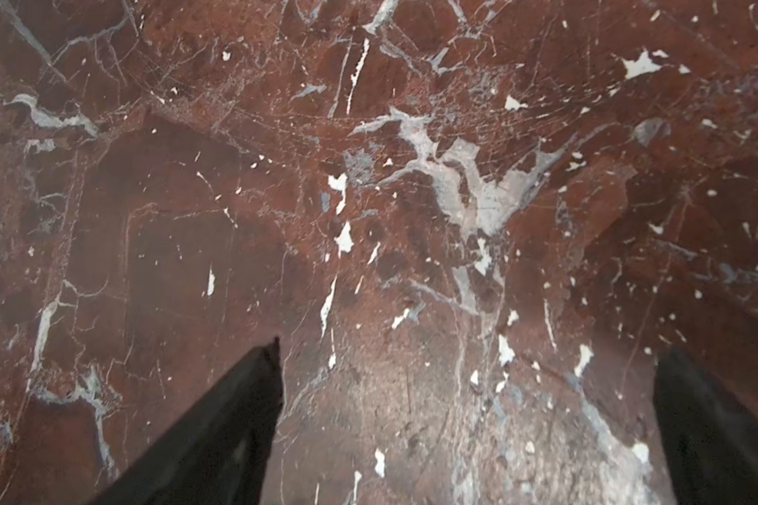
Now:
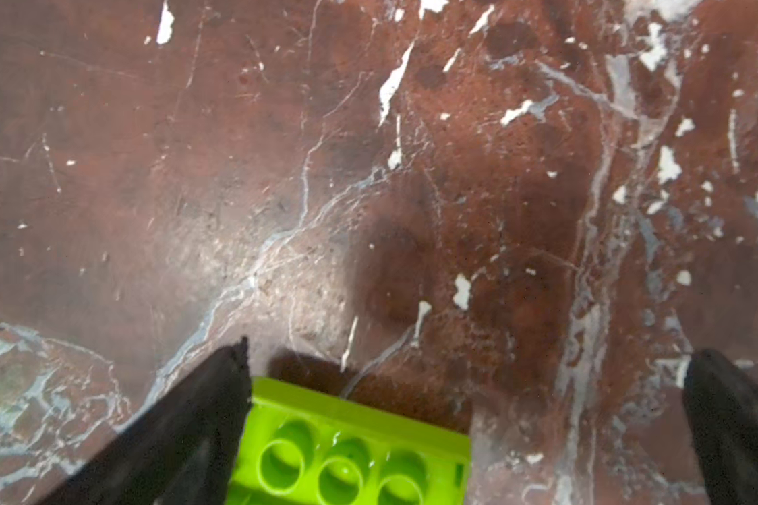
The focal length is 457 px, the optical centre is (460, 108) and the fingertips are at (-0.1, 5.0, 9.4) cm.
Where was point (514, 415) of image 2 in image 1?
out of view
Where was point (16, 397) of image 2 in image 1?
out of view
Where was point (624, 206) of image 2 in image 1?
[478, 387]
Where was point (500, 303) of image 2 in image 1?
[404, 471]
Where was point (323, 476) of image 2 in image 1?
out of view
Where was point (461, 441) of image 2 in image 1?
out of view
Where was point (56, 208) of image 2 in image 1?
[163, 409]
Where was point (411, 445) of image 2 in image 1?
out of view
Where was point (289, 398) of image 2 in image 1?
out of view
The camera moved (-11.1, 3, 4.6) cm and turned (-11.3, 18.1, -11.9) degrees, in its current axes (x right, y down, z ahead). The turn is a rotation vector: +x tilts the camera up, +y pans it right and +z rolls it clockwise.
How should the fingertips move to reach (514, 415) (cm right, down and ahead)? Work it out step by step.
Same point in image 1: out of view, so can't triangulate
Estimated depth ≈ 12.8 cm
Right of the camera ≈ 1.5 cm
Down from the camera ≈ 8.1 cm
From the fingertips = (right, down, depth) - fingertips = (1.5, 8.1, 12.8) - (-0.1, 5.0, 9.4) = (1.6, 3.1, 3.4) cm
Is that point where the fingertips would close? no
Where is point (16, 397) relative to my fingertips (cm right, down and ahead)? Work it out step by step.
Same point in image 1: out of view, so can't triangulate
Estimated depth ≈ 13.8 cm
Right of the camera ≈ -13.5 cm
Down from the camera ≈ 8.2 cm
From the fingertips = (right, down, depth) - fingertips = (-13.5, 8.2, 13.8) - (-0.1, 5.0, 9.4) = (-13.4, 3.2, 4.4) cm
Is that point where the fingertips would close? no
